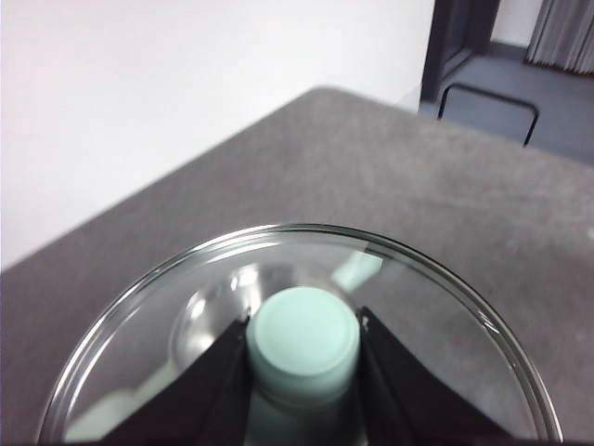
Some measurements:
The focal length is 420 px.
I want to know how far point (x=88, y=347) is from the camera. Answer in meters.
approximately 0.153 m
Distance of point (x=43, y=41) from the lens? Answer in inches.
approximately 19.2 in
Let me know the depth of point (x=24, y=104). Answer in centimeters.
approximately 50.2 cm
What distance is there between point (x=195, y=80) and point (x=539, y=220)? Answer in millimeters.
approximately 581 mm
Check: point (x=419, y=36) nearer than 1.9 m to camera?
yes
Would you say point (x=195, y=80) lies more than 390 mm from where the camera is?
yes
